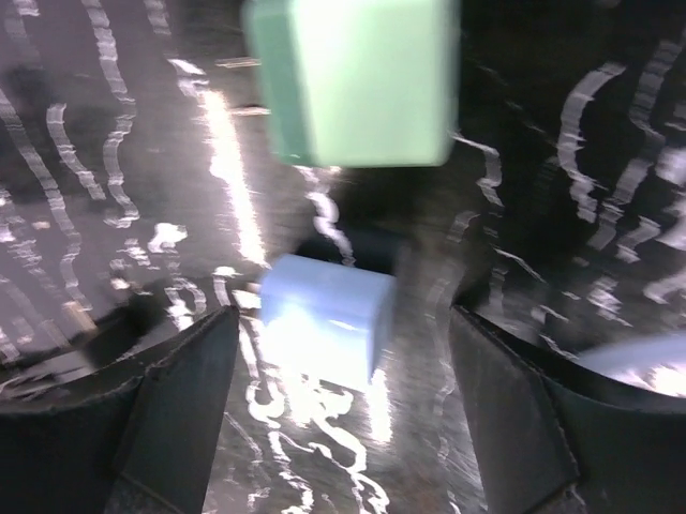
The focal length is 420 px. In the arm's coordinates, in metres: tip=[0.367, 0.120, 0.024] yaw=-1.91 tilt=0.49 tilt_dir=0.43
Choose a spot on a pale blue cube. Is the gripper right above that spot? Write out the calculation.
Pale blue cube: pixel (327, 313)
Spot straight below the gripper: (342, 316)
Gap right in the image: about 0.000 m
Gap up in the image: about 0.012 m
Image right, in the arm's axes = (cos(yaw), sin(yaw)) = (cos(-1.91), sin(-1.91)) = (-0.333, -0.943)
Image up, in the arm's axes = (-sin(yaw), cos(yaw)) = (0.943, -0.333)
Move = gap right * image right + gap up * image up = 0.000 * (-0.333, -0.943) + 0.012 * (0.943, -0.333) = (0.011, -0.004) m
Goal = tip + move = (0.367, 0.120) + (0.011, -0.004) = (0.378, 0.116) m
Distance to move = sqrt(0.011^2 + (-0.004)^2) = 0.012 m
Lined up (within 0.02 m)? 0.012 < 0.02, so yes
